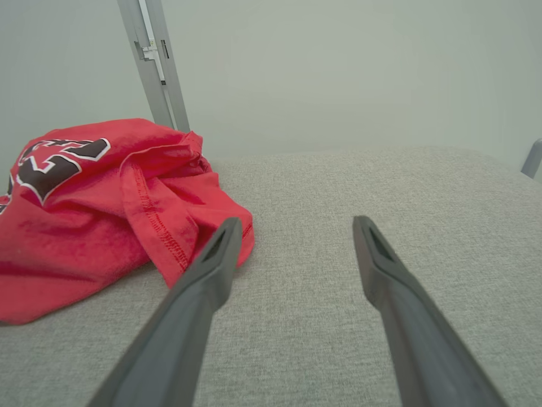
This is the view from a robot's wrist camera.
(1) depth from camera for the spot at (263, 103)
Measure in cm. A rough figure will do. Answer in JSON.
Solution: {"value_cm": 64}
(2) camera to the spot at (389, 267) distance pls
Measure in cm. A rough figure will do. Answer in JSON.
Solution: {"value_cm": 8}
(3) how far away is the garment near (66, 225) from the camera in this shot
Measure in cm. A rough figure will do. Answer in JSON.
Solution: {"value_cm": 20}
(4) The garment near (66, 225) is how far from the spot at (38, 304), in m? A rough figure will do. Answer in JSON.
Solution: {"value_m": 0.05}
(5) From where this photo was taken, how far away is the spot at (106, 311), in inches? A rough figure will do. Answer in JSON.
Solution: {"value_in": 8}
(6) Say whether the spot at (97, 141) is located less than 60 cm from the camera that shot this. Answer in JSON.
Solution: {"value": true}
